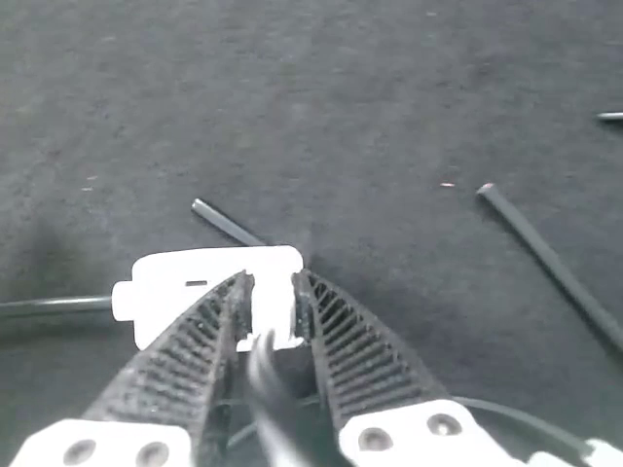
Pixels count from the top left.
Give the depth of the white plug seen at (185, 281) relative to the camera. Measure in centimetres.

Around 13.2 centimetres.

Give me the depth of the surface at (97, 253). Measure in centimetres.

That's 14.7 centimetres.

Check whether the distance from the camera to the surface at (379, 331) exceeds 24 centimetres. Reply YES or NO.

NO

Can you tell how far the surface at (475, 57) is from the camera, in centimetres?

Around 15.0 centimetres.

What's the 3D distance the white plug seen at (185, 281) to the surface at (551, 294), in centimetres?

My estimate is 11.4 centimetres.

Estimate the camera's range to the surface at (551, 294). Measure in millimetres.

It's about 141 millimetres away.

